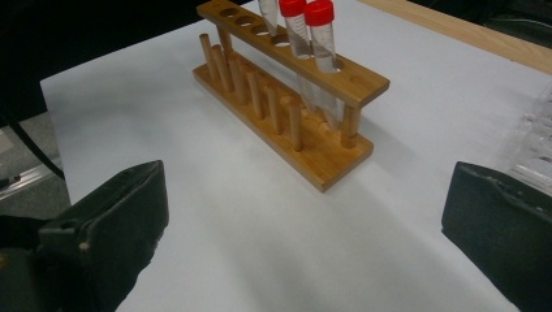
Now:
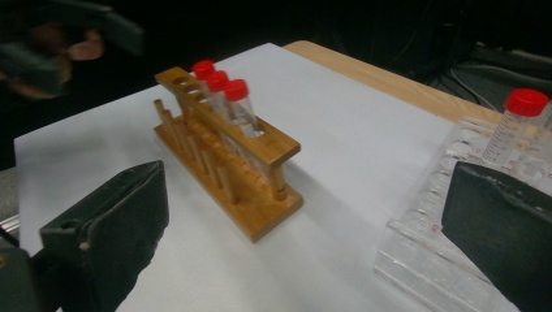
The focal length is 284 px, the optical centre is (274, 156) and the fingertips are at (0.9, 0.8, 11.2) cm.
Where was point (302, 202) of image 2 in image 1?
[372, 150]
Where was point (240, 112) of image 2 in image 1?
[319, 42]
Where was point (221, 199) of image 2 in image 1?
[282, 145]
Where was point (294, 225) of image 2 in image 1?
[365, 174]
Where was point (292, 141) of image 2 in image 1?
[380, 77]
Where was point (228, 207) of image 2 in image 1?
[291, 154]
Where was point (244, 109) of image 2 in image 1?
[323, 39]
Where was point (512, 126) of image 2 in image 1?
out of view
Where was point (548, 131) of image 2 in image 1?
out of view
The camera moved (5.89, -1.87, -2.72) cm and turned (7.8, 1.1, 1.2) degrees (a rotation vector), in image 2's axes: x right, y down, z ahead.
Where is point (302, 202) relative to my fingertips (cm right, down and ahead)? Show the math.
Same point in image 1: (372, 150)
Lens distortion: small
With the camera's turn undone = (372, 150) rotated by (-7.8, -1.1, -1.2) degrees = (367, 187)
Disparity in x = 367 - 302 = 65 px
Pixels from centre = 367 - 274 = 93 px
Depth = (focal length * move right - pixels from centre * move ahead) / disparity = (284 * 5.89 - 93 * (-2.72)) / 65 = (1672.76 - (-252.96)) / 65 = 1925.72 / 65 = 29.6 cm
Right of the camera = (x - centre x) * depth / focal length = (302 - 274) * 29.6 / 284 = 2.9 cm
Down from the camera = (y - centre y) * depth / focal length = (202 - 156) * 29.6 / 284 = 4.8 cm
Offset = (right, down, depth) - fingertips = (2.9, 4.8, 29.6) - (0.9, 0.8, 11.2) = (2.0, 4.0, 18.4) cm
Between the fingers? no
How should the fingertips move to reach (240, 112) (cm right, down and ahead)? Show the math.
Same point in image 1: (319, 42)
Lens distortion: small
With the camera's turn undone = (319, 42) rotated by (-7.8, -1.1, -1.2) degrees = (310, 84)
Disparity in x = 310 - 240 = 70 px
Pixels from centre = 310 - 274 = 36 px
Depth = (focal length * move right - pixels from centre * move ahead) / disparity = (284 * 5.89 - 36 * (-2.72)) / 70 = (1672.76 - (-97.92)) / 70 = 1770.68 / 70 = 25.3 cm
Right of the camera = (x - centre x) * depth / focal length = (240 - 274) * 25.3 / 284 = -3.0 cm
Down from the camera = (y - centre y) * depth / focal length = (112 - 156) * 25.3 / 284 = -3.9 cm
Offset = (right, down, depth) - fingertips = (-3.0, -3.9, 25.3) - (0.9, 0.8, 11.2) = (-3.9, -4.7, 14.1) cm
Between the fingers? no
